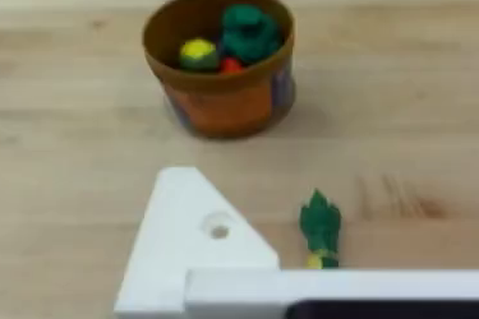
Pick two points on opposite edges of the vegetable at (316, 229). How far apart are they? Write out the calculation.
Actual size ≈ 3.3 cm
Edge pixels: (300, 229), (340, 229)
Size in pixels = 340 − 300 = 40 px
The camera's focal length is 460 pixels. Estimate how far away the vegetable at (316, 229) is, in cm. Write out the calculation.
Distance = focal length × actual size ÷ size in pixels = 460 × 3.3 ÷ 40 = 38.0 cm
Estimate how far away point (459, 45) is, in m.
0.55
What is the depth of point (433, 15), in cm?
59.5
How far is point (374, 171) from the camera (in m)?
0.44
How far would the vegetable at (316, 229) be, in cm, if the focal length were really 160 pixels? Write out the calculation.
Distance = focal length × actual size ÷ size in pixels = 160 × 3.3 ÷ 40 = 13.2 cm
